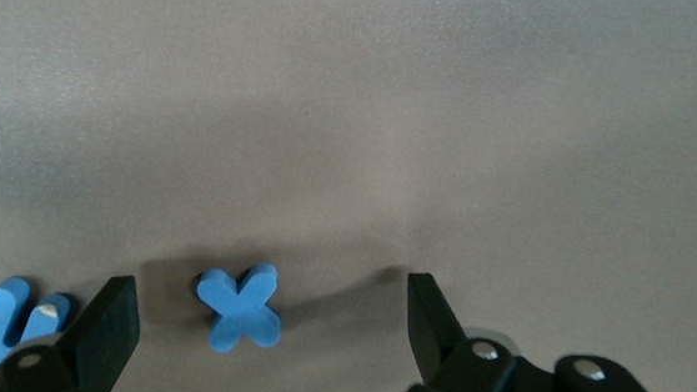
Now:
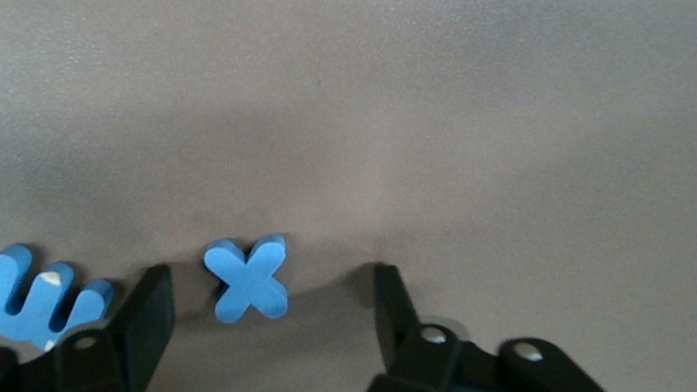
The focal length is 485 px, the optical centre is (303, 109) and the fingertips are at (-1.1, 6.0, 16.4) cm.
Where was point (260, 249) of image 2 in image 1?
[252, 279]
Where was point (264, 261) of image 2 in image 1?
[255, 291]
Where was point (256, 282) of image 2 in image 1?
[248, 312]
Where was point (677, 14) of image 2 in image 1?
[677, 5]
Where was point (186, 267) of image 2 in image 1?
[180, 297]
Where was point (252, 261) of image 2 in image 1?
[244, 292]
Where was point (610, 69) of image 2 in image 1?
[611, 64]
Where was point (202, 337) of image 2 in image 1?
[195, 363]
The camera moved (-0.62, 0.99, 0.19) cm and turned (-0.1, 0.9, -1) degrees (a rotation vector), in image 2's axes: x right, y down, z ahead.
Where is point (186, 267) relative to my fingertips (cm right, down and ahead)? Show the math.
Match in image 1: (180, 297)
Lens distortion: small
Without the rotation = (180, 297) rotated by (0.1, -0.9, 1) degrees = (169, 295)
Shift in y = 295 − 267 = 28 px
Pixels from centre = 295 − 109 = 186 px
Depth = (focal length × move down − pixels from centre × move ahead) ÷ shift = (485 × 0.99 − 186 × 0.19) ÷ 28 = (480.15 − 35.34) ÷ 28 = 444.81 ÷ 28 = 15.9 cm
Right of the camera = (x − centre x) × depth ÷ focal length = (186 − 303) × 15.9 ÷ 485 = -3.8 cm
Down from the camera = (y − centre y) × depth ÷ focal length = (267 − 109) × 15.9 ÷ 485 = 5.2 cm
From the fingertips = (right, down, depth) − fingertips = (-3.8, 5.2, 15.9) − (-1.1, 6.0, 16.4) = (-2.7, -0.8, -0.5) cm
Between the fingers? maybe
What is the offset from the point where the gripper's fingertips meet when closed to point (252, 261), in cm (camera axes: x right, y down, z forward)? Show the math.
Match in image 1: (244, 292)
Lens distortion: small
Without the rotation = (244, 292) rotated by (0.1, -0.9, 1) degrees = (233, 290)
Shift in y = 290 − 261 = 29 px
Pixels from centre = 290 − 109 = 181 px
Depth = (focal length × move down − pixels from centre × move ahead) ÷ shift = (485 × 0.99 − 181 × 0.19) ÷ 29 = (480.15 − 34.39) ÷ 29 = 445.76 ÷ 29 = 15.4 cm
Right of the camera = (x − centre x) × depth ÷ focal length = (252 − 303) × 15.4 ÷ 485 = -1.6 cm
Down from the camera = (y − centre y) × depth ÷ focal length = (261 − 109) × 15.4 ÷ 485 = 4.8 cm
From the fingertips = (right, down, depth) − fingertips = (-1.6, 4.8, 15.4) − (-1.1, 6.0, 16.4) = (-0.5, -1.2, -1.0) cm
Between the fingers? maybe
